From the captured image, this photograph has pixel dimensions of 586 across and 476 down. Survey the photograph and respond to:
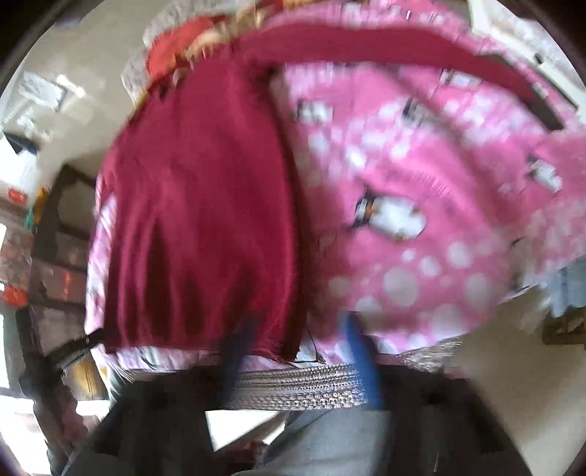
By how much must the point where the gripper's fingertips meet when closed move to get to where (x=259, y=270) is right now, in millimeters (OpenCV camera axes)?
(-26, -29, 26)

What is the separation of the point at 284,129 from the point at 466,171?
15.8 centimetres

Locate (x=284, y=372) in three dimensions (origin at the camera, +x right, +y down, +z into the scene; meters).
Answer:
(-0.007, 0.072, 0.132)

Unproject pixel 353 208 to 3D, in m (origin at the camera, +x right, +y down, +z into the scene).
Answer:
(0.038, -0.032, 0.138)

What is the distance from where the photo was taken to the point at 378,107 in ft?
0.493

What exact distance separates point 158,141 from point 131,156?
80mm

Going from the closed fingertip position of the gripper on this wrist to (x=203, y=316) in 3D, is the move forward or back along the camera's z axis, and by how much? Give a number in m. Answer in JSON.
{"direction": "forward", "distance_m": 0.038}

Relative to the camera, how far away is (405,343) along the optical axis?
0.094 m

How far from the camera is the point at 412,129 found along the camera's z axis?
129mm

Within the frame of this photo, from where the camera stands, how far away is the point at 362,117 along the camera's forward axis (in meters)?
0.155

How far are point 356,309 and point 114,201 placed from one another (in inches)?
17.29

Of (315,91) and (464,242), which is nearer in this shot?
(464,242)

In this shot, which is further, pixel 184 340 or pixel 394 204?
pixel 184 340

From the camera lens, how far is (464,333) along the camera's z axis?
78 mm

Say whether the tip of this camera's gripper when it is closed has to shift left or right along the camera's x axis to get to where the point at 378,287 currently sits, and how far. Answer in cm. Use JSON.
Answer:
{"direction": "right", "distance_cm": 4.3}

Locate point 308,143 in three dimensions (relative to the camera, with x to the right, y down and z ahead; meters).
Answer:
(0.011, -0.097, 0.170)

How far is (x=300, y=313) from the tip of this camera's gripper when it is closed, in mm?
5

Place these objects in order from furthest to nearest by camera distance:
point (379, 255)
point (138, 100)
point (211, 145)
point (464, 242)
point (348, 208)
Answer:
point (138, 100) > point (211, 145) > point (348, 208) > point (379, 255) > point (464, 242)

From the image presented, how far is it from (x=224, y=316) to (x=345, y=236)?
10.1cm

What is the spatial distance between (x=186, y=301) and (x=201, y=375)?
11.8cm

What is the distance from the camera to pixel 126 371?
0.211 meters

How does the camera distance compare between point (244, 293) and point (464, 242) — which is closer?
point (464, 242)

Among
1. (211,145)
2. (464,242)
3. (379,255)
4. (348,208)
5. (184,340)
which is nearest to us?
(464,242)

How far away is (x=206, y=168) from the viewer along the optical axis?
0.207 metres

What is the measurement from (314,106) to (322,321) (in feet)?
0.621

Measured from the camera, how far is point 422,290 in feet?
0.318

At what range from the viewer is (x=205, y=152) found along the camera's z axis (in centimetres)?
21.5
